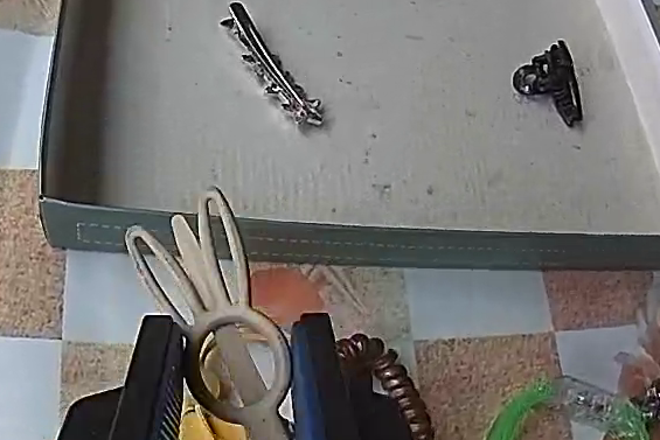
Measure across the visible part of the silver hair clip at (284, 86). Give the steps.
Actual size ~ 6.0 cm
Endpoints: (228, 17), (316, 126)
Size in the image = sqrt((316 - 228)**2 + (126 - 17)**2) = 140 px
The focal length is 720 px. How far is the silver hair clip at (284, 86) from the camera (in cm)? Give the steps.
Depth = focal length * actual size / size in the image = 720 * 6.0 / 140 = 30.9 cm
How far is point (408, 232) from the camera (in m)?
0.239
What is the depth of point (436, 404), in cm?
24.5
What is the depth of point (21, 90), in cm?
28.5
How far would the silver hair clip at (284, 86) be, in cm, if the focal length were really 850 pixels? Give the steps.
Depth = focal length * actual size / size in the image = 850 * 6.0 / 140 = 36.4 cm
